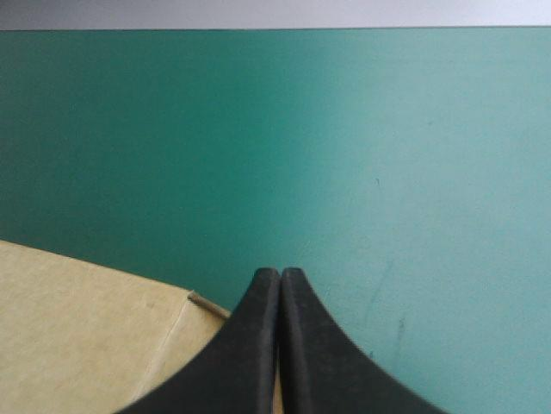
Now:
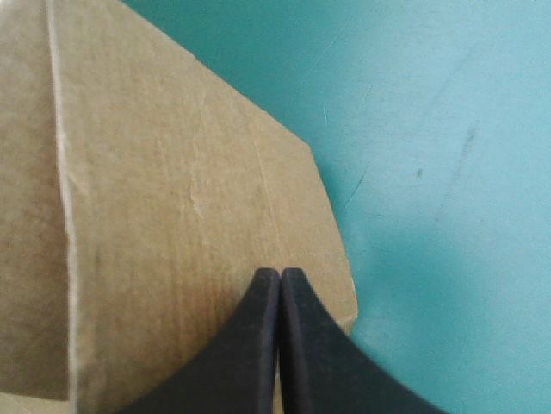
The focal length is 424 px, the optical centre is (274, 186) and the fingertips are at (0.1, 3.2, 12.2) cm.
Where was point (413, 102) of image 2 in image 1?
[359, 300]
